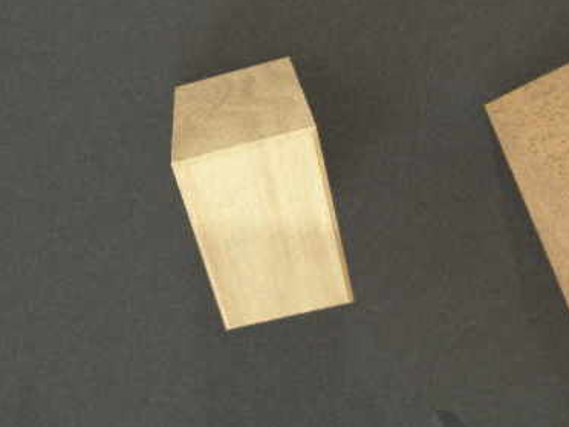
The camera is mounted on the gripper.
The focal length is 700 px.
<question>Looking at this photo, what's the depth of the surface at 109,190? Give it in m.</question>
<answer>About 0.226 m</answer>
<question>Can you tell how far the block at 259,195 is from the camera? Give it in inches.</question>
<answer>About 6.8 in</answer>
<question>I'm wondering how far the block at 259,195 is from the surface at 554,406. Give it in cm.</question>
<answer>About 18.9 cm</answer>
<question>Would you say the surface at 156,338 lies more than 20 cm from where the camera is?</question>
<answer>Yes</answer>
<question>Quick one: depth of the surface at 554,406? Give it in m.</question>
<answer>About 0.299 m</answer>
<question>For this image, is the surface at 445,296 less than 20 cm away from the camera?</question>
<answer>No</answer>
